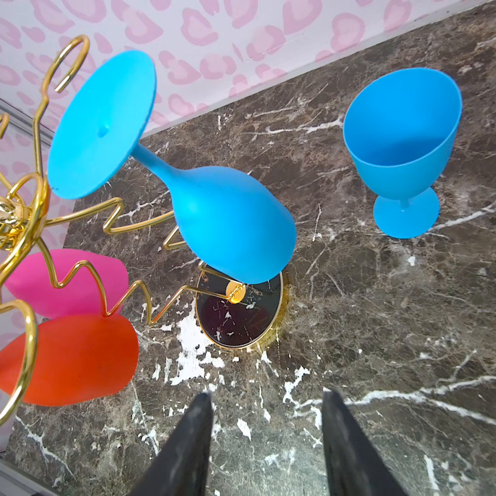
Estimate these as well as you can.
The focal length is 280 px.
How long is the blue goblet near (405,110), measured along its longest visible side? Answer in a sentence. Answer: The longest visible dimension of the blue goblet near (405,110) is 0.179 metres.
